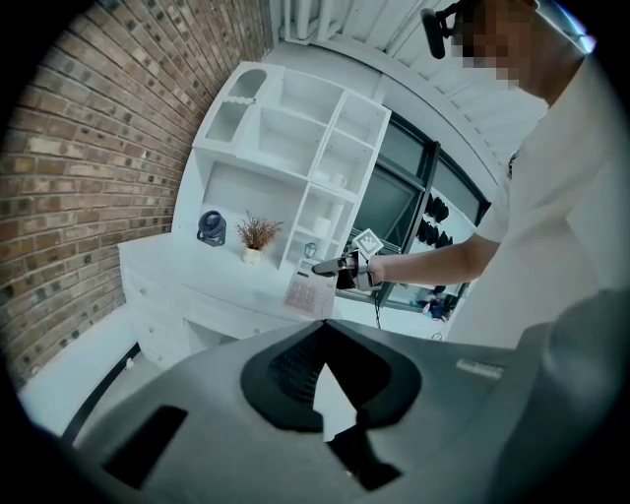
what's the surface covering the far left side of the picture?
a brick wall

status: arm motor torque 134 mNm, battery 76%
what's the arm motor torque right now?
134 mNm

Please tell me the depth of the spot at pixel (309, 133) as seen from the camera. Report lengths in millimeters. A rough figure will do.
Approximately 778 mm.

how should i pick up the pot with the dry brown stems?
grip the pot gently, not the stems

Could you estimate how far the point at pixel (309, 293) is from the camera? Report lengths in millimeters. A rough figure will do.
Approximately 360 mm.

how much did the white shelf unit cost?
i can't tell its price from a photo.

